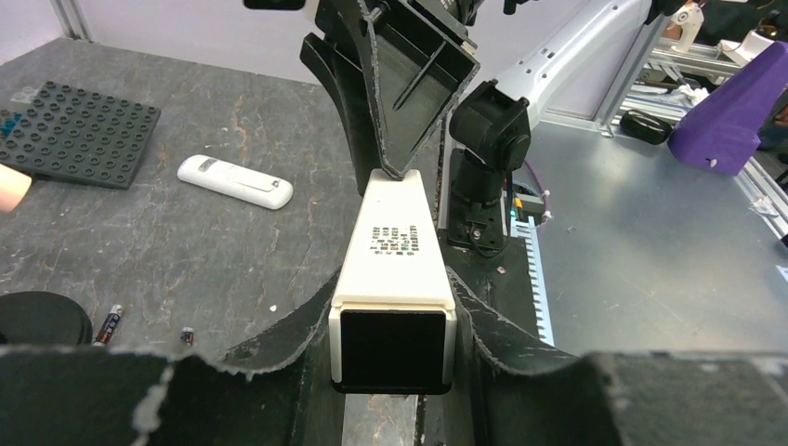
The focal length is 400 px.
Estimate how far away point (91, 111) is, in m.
0.496
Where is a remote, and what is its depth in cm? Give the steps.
Location: (209, 172)
Edge pixels: (182, 164), (290, 198)
Size in pixels = √((290 - 182)² + (198 - 164)²) = 113 px
True size ≈ 14.3 cm
Distance = focal length · true size / size in pixels = 400 · 14.3 / 113 = 50.6 cm
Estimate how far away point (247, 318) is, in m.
0.381
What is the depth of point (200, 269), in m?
0.412
